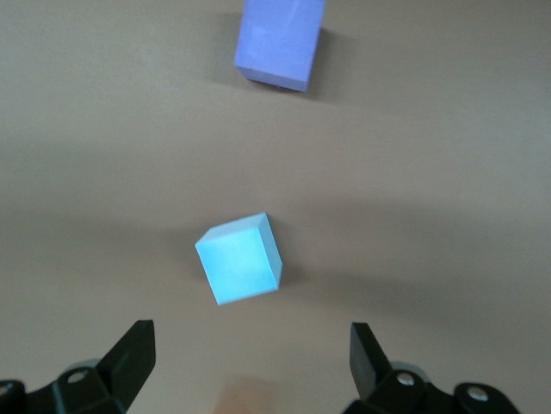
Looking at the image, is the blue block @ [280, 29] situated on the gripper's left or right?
right
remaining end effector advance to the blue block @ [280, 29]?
0.113 m
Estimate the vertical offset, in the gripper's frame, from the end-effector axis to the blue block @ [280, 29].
0.185 m up
